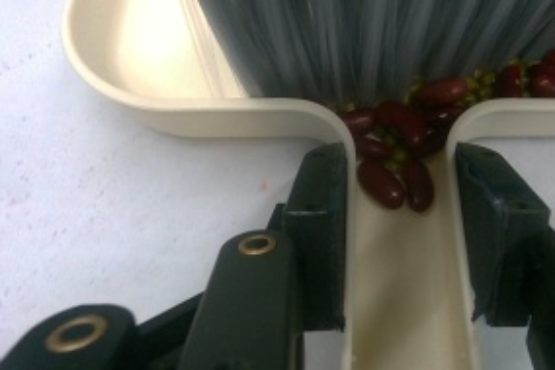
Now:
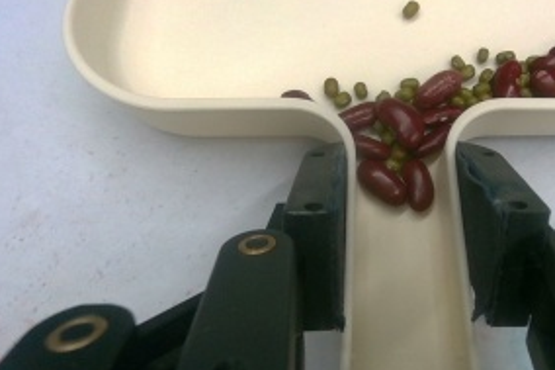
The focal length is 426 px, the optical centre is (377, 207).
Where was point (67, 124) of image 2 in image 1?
out of view
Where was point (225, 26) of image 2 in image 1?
[134, 44]
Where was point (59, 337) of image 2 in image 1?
on the gripper
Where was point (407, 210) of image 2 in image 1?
moved
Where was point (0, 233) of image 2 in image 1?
out of view
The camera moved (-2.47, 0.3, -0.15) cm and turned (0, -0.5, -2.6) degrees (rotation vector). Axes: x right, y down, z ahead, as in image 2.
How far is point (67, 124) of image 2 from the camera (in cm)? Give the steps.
In image 1: out of view, so can't triangulate
Estimated depth ≈ 12.4 cm
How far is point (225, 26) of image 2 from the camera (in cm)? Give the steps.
In image 1: (134, 44)
Lens distortion: small
Corrected for the turn = (134, 44) rotated by (0, 0.5, 2.6) degrees = (146, 34)
Shift in x = 146 - 225 = -79 px
Pixels from centre = 146 - 377 = -231 px
Depth = (focal length * move right - pixels from centre * move ahead) / shift = (426 * (-2.47) - (-231) * (-0.15)) / (-79) = (-1052.22 - 34.65) / (-79) = -1086.87 / (-79) = 13.8 cm
